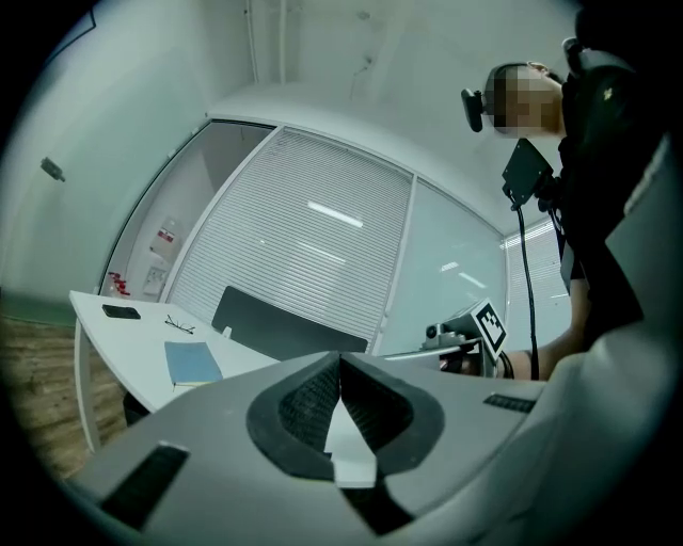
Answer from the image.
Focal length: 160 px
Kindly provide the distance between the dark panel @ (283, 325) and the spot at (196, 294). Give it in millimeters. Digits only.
549

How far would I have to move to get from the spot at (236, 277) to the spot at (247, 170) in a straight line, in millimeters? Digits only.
794

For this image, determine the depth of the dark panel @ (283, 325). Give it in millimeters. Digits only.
731

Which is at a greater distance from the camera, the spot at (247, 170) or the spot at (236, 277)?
spot at (247, 170)

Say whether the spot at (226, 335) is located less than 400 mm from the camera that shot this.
no

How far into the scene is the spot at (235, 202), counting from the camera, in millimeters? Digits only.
889

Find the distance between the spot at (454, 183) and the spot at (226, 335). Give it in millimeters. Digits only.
2137

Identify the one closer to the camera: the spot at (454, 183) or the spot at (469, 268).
spot at (469, 268)

